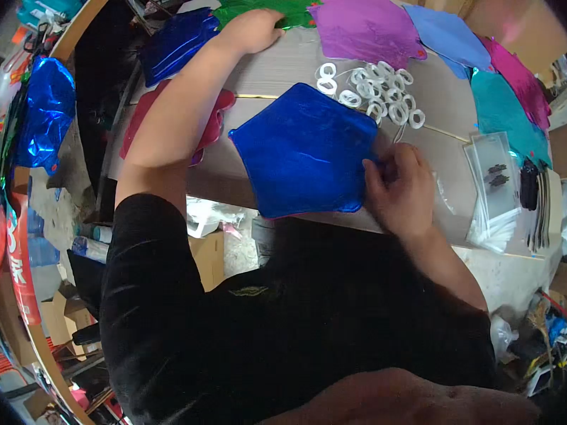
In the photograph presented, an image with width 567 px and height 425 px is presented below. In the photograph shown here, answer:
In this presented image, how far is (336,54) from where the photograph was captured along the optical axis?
1.087 ft

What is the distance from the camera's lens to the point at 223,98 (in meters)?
0.356

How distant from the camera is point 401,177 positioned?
9.79 inches

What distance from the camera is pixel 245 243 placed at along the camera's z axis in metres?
1.194

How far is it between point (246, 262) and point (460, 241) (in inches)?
41.77

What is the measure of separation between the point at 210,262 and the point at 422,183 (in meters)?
0.956

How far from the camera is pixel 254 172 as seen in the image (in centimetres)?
35.6

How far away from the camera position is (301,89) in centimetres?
34.7

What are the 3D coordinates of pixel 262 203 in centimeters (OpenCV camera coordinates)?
(-3.5, -1.5, 35.5)

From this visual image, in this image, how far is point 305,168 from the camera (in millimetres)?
342

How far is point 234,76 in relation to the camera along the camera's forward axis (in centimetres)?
36.7

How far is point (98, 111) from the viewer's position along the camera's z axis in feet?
2.877

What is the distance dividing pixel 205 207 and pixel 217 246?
16.46 inches

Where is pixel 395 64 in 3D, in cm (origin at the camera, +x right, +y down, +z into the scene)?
(22.4, -29.0, 31.5)

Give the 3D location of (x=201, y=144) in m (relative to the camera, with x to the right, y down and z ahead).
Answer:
(-0.150, -0.124, 0.369)
